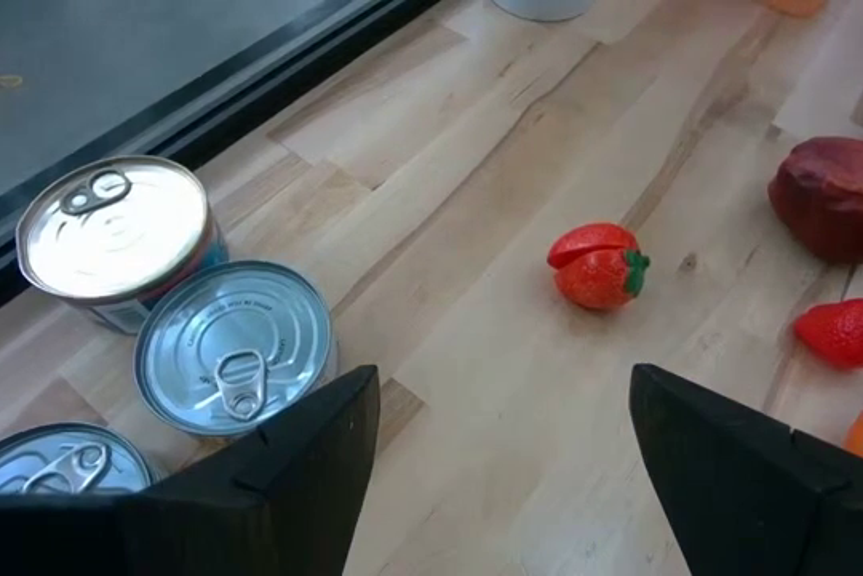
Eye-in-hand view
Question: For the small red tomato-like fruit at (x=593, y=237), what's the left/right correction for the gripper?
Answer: Probably 5.7 cm to the right.

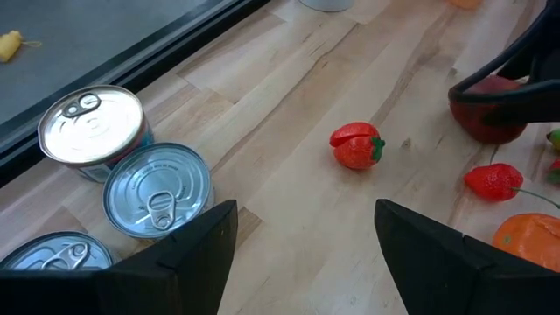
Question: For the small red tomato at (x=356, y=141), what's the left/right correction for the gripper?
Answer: Probably 5.7 cm to the right.

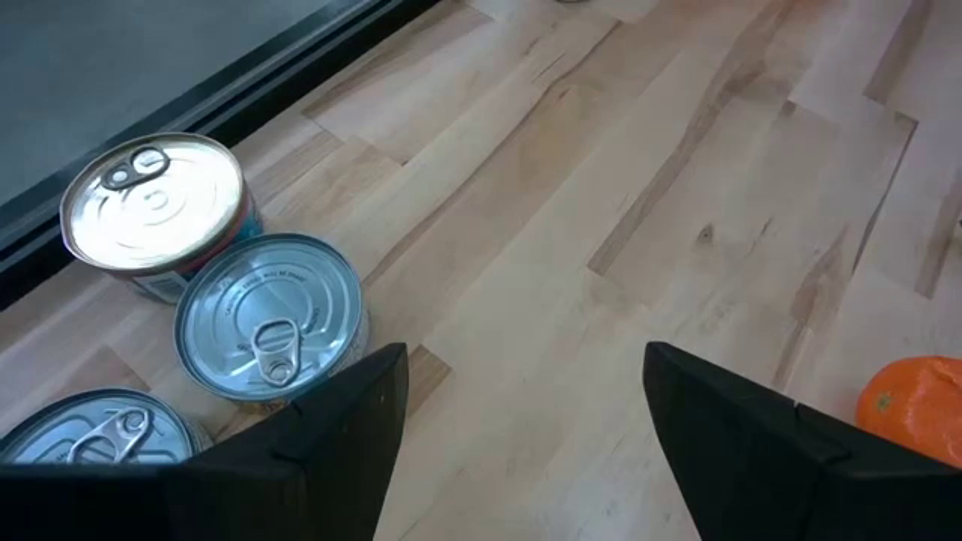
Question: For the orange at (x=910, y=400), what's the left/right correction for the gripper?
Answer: Probably 17.6 cm to the right.

